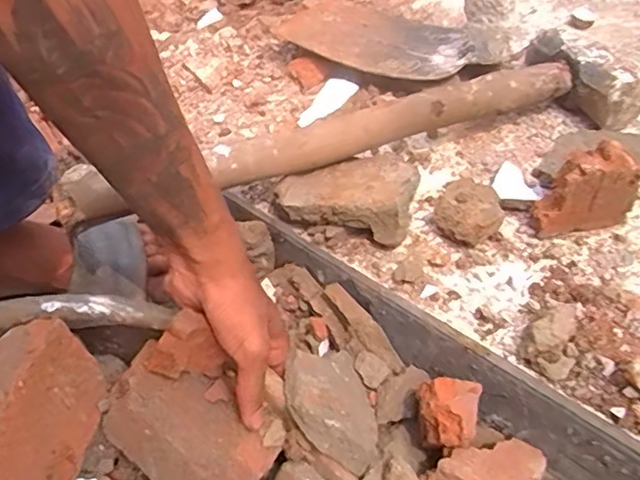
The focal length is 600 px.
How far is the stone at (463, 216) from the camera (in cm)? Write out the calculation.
Edge pixels: (435, 201), (500, 226)
Physical size ≈ 5.8 cm
Apparent size = √((500 - 435)² + (226 - 201)²) = 70 px
Distance from the camera = focal length · physical size / apparent size = 600 · 5.8 / 70 = 49.7 cm
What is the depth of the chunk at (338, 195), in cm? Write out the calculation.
Edge pixels: (276, 185), (410, 220)
Physical size ≈ 12.0 cm
Apparent size = √((410 - 276)² + (220 - 185)²) = 138 px
Distance from the camera = focal length · physical size / apparent size = 600 · 12.0 / 138 = 52.2 cm
